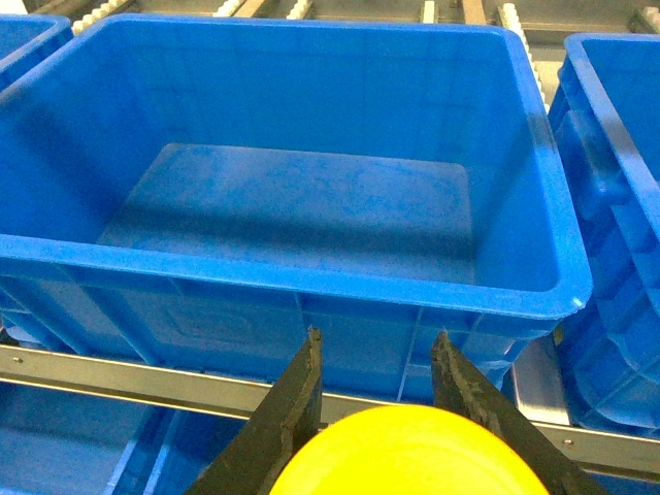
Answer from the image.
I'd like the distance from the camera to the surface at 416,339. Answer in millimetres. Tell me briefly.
Roughly 233 mm from the viewpoint.
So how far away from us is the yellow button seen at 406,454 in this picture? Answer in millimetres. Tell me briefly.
Maybe 62 mm.
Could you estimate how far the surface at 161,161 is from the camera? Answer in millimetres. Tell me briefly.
I'd estimate 530 mm.
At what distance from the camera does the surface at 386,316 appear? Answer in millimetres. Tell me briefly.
It's 216 mm away.
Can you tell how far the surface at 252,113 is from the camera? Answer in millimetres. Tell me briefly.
I'd estimate 498 mm.
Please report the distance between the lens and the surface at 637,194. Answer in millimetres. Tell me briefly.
I'd say 239 mm.
